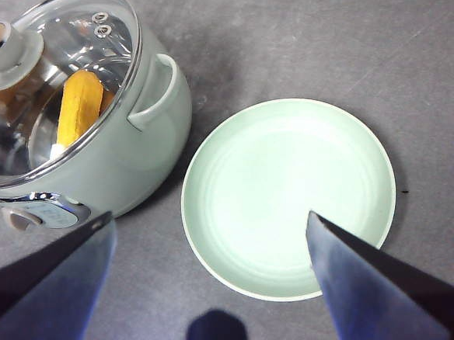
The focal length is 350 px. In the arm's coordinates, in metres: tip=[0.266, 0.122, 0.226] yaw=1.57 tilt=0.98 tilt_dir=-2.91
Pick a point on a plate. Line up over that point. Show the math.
Plate: at (287, 192)
Going straight down, the gripper lands at: (288, 309)
Offset right in the image ≈ 0.012 m
Offset up in the image ≈ 0.106 m
Image right, in the arm's axes = (cos(yaw), sin(yaw)) = (cos(1.57), sin(1.57)) = (0.001, 1.000)
Image up, in the arm's axes = (-sin(yaw), cos(yaw)) = (-1.000, 0.001)
Move = offset right × image right + offset up × image up = 0.012 × (0.001, 1.000) + 0.106 × (-1.000, 0.001) = (-0.106, 0.012) m
Target = tip + move = (0.266, 0.122) + (-0.106, 0.012) = (0.160, 0.134) m
Length of the move = √((-0.106)² + 0.012²) = 0.107 m
Lined up before moving (within 0.02 m)? 0.107 ≥ 0.02, so no
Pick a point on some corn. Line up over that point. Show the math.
Corn: at (79, 107)
Going straight down, the gripper lands at: (288, 309)
Offset right in the image ≈ -0.195 m
Offset up in the image ≈ 0.200 m
Image right, in the arm's axes = (cos(yaw), sin(yaw)) = (cos(1.57), sin(1.57)) = (0.001, 1.000)
Image up, in the arm's axes = (-sin(yaw), cos(yaw)) = (-1.000, 0.001)
Move = offset right × image right + offset up × image up = -0.195 × (0.001, 1.000) + 0.200 × (-1.000, 0.001) = (-0.200, -0.195) m
Target = tip + move = (0.266, 0.122) + (-0.200, -0.195) = (0.066, -0.073) m
Length of the move = √((-0.200)² + (-0.195)²) = 0.279 m
Lined up before moving (within 0.02 m)? 0.279 ≥ 0.02, so no
